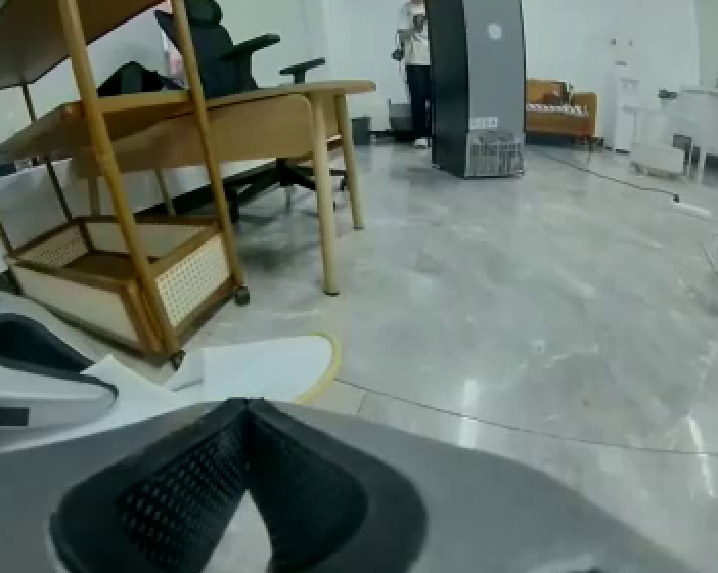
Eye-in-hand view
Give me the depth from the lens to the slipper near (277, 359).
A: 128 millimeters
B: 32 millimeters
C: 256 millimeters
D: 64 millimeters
C

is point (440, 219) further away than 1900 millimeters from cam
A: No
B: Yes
A

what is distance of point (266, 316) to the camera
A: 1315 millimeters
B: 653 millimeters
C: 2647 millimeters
B

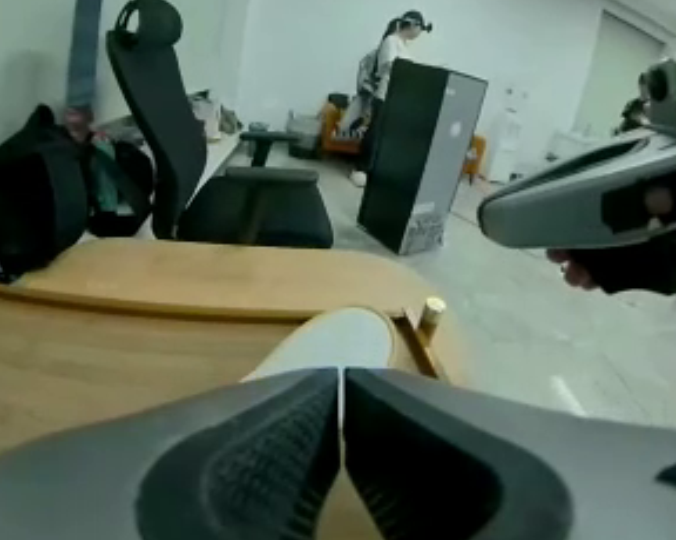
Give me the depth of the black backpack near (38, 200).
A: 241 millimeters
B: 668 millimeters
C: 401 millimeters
B

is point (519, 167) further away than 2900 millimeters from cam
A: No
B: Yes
B

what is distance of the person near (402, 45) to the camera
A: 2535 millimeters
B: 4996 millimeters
A

